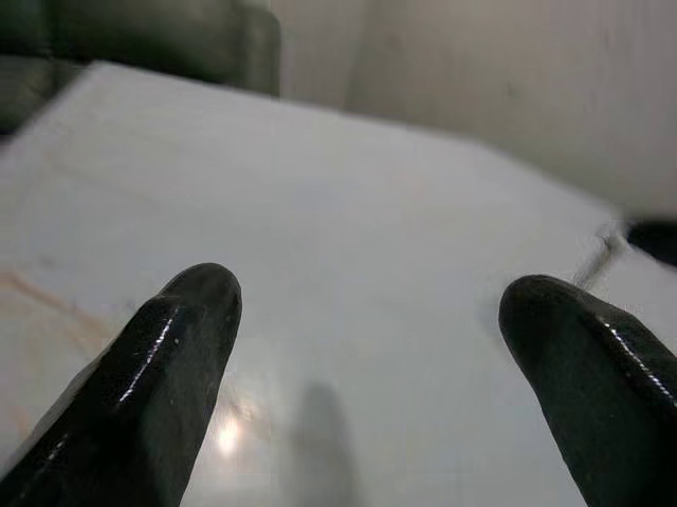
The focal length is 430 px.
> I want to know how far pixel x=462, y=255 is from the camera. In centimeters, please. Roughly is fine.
35
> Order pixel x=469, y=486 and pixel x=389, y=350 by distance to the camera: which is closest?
pixel x=469, y=486
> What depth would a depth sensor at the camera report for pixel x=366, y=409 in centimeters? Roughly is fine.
18
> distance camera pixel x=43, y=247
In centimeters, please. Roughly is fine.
22
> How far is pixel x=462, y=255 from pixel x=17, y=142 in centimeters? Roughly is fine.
37
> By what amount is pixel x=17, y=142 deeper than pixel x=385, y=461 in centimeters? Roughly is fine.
18
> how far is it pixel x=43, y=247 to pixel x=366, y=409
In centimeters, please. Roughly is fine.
19
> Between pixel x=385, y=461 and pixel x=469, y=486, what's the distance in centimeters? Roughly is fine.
3
